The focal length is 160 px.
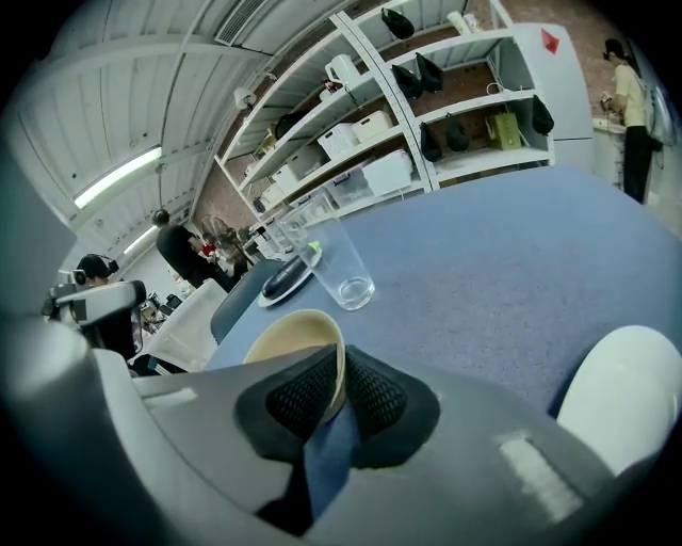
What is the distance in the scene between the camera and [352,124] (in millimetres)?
1083

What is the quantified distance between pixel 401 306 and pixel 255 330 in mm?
257

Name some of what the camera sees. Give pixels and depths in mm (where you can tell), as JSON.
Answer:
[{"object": "clear glass", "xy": [344, 265]}, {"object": "dark eggplant", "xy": [285, 276], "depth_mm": 303}, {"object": "white plate", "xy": [623, 389]}, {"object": "tan bowl", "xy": [280, 333], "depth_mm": 152}]

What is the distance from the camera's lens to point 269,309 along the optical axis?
301 mm

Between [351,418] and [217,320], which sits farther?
[217,320]

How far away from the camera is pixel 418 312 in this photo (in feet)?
0.479

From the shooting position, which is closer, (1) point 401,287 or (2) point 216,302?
(1) point 401,287

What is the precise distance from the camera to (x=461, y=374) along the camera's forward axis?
0.087m

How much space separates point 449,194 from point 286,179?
153.9cm

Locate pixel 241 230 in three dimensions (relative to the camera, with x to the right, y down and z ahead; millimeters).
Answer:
(-2089, -772, 3048)

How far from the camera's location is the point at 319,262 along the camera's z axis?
0.159 metres

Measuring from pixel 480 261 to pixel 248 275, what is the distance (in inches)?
20.98

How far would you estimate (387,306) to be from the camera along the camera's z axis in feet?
0.565

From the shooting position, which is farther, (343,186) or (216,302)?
(343,186)

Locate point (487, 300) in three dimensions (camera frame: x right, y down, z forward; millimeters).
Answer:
(131, 29, 114)

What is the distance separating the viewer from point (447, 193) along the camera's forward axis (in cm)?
29.8

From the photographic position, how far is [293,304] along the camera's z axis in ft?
0.895

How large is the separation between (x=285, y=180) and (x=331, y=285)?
1.627 m
